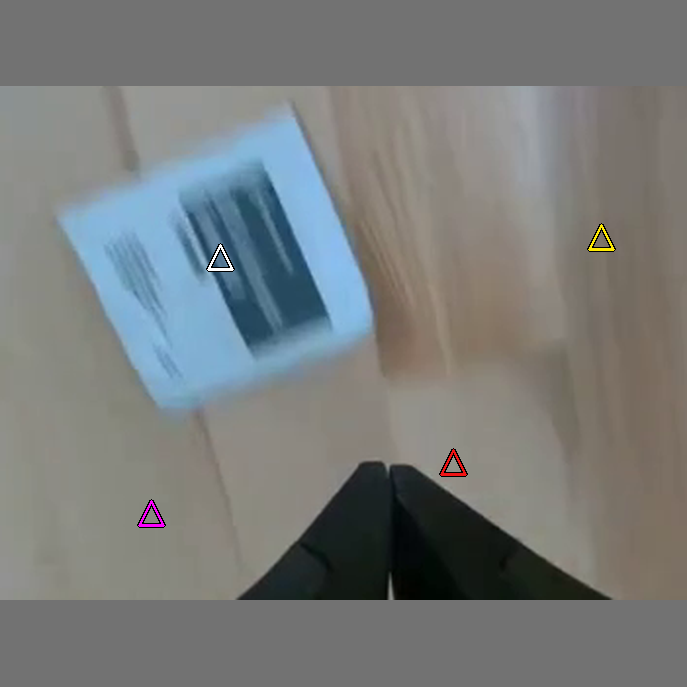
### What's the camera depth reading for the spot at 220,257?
about 14 cm

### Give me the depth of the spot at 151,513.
about 15 cm

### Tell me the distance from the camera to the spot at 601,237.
about 14 cm

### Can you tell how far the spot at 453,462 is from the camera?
about 15 cm

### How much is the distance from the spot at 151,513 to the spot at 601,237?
about 12 cm

